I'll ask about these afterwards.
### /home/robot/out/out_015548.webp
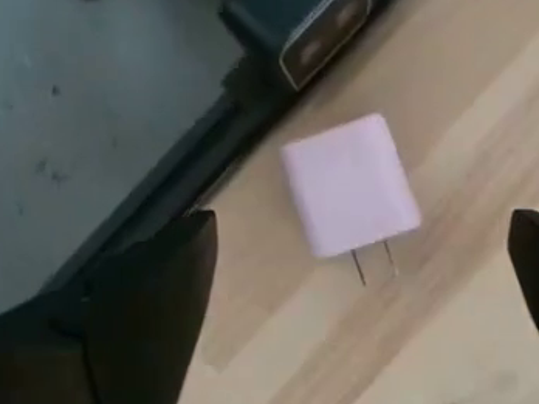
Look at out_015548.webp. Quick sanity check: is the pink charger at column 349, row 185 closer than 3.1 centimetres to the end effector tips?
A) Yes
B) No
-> B)
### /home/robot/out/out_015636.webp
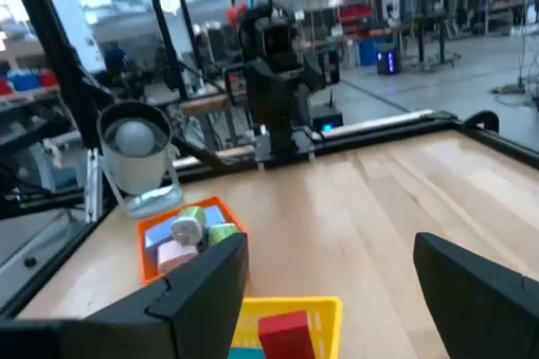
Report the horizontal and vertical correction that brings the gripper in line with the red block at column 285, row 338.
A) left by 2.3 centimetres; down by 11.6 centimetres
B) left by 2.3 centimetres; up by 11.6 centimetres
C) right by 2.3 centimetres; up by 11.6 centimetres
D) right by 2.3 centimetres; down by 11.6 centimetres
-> A)
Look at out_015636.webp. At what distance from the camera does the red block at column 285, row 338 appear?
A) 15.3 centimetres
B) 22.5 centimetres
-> B)
